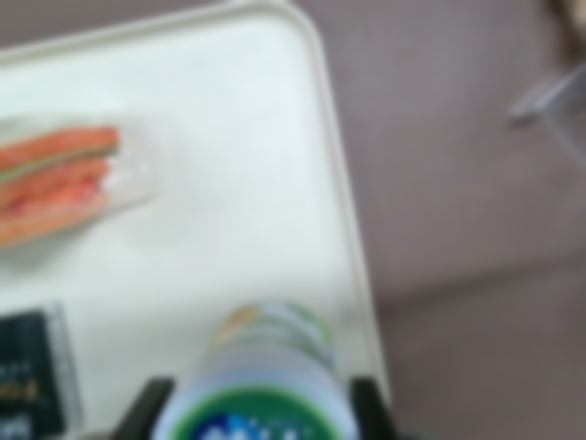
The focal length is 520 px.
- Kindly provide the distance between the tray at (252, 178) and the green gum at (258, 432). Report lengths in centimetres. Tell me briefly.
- I get 19.7cm.
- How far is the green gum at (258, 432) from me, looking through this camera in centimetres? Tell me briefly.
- The camera is 12.3cm from the green gum at (258, 432).
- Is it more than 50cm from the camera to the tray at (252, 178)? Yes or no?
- No.
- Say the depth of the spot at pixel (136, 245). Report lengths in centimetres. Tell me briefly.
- It's 30.8cm away.
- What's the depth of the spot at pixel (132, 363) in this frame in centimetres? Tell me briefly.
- It's roughly 31.1cm from the lens.
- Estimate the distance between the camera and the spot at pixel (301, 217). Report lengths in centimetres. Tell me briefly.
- 30.4cm from the camera.
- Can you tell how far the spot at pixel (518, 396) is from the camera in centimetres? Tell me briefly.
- Its depth is about 30.8cm.
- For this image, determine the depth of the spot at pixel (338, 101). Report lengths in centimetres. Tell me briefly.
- 30.3cm, roughly.
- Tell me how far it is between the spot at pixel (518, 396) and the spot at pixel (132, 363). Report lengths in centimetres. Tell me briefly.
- About 23.2cm apart.
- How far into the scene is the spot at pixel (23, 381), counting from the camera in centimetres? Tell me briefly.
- Estimated at 28.8cm.
